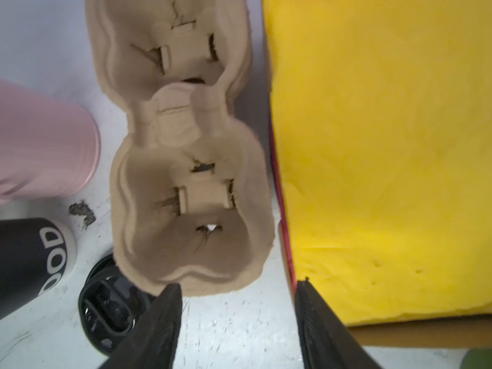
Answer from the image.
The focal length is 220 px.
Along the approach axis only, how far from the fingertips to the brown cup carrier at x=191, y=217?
The brown cup carrier at x=191, y=217 is 8.1 centimeters ahead.
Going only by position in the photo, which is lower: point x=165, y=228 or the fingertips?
In the photo, the fingertips appear lower than point x=165, y=228.
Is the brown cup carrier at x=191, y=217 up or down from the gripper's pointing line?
Move the gripper down.
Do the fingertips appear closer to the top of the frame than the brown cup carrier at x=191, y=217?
No.
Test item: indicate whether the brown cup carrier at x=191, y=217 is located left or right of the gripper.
Left, I think.
